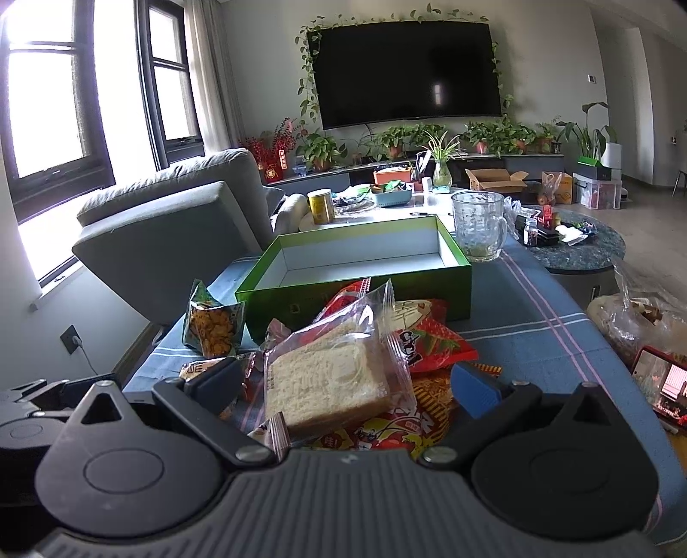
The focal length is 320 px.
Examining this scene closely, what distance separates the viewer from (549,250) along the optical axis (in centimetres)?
85.5

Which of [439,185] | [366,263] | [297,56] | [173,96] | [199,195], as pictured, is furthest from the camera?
[297,56]

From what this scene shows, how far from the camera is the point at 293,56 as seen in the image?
2.113 metres

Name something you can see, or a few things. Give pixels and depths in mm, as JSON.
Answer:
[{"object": "box", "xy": [422, 283], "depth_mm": 337}]

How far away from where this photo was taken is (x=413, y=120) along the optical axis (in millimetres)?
2378

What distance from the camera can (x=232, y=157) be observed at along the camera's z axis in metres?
0.699

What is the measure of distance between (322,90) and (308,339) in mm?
2593

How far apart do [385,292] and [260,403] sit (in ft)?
0.538

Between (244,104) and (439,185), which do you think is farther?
(244,104)

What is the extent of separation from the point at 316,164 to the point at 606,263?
219.6cm

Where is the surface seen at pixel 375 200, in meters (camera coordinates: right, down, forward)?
(0.109, -0.328, 1.185)

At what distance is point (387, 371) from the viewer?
0.652 ft

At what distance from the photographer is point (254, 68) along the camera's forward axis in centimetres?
215.4

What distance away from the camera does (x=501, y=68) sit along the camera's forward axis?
209.4 cm

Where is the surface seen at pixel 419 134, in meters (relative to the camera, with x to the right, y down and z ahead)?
(0.582, -1.224, 2.320)

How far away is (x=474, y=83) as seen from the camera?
2170mm

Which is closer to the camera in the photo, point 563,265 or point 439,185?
point 563,265

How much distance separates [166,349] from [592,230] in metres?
1.287
